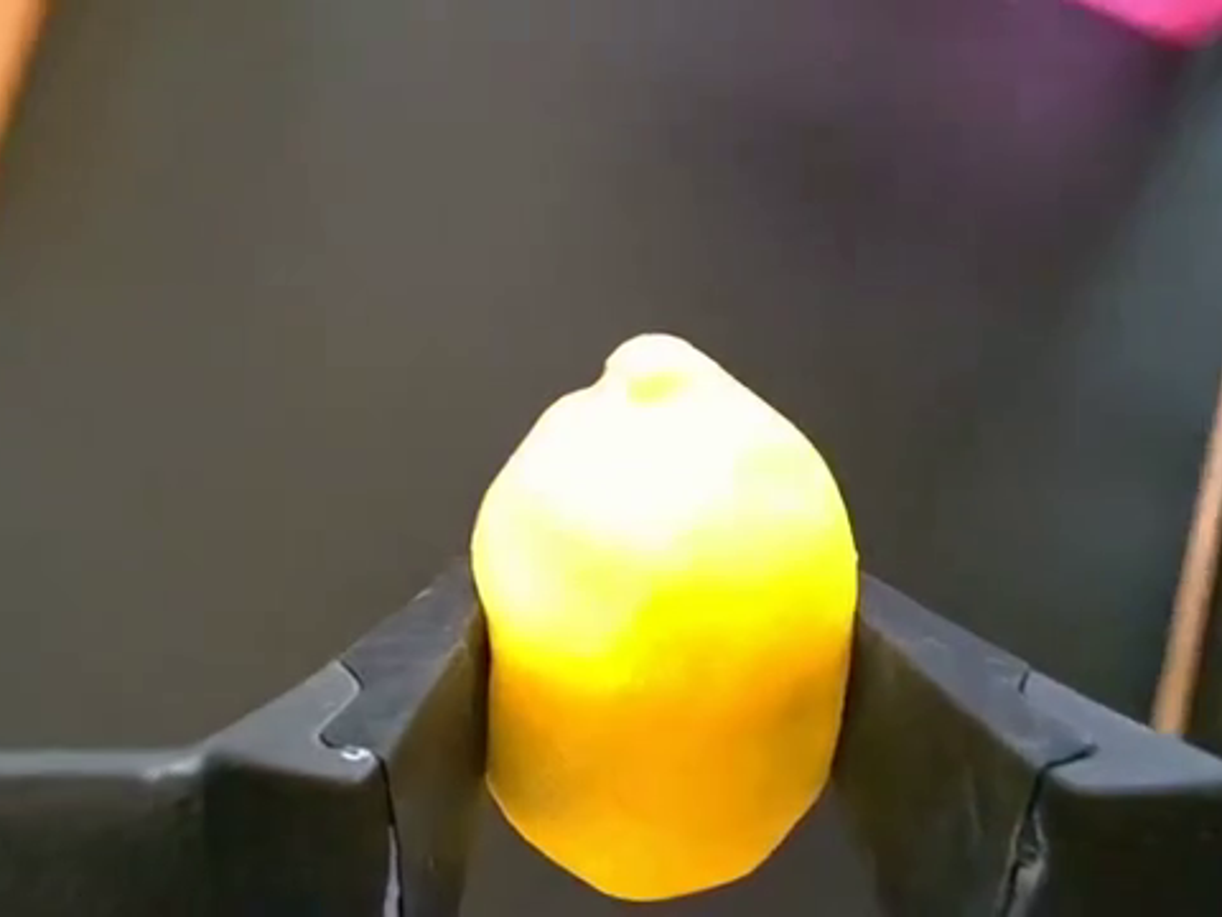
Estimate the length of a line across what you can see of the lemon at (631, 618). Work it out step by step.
Actual span ≈ 3.9 cm
Edge pixels: (489, 628), (852, 603)
Span in the image = √((852 − 489)² + (628 − 603)²) = 364 px
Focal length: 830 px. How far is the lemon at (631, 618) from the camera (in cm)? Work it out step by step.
Depth = focal length × actual span / span in the image = 830 × 3.9 / 364 = 8.9 cm
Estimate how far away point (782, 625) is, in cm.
8.4
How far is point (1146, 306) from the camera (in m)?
0.350
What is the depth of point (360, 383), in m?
0.322
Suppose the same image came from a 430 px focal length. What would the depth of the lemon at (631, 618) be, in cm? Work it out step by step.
Depth = focal length × actual span / span in the image = 430 × 3.9 / 364 = 4.6 cm
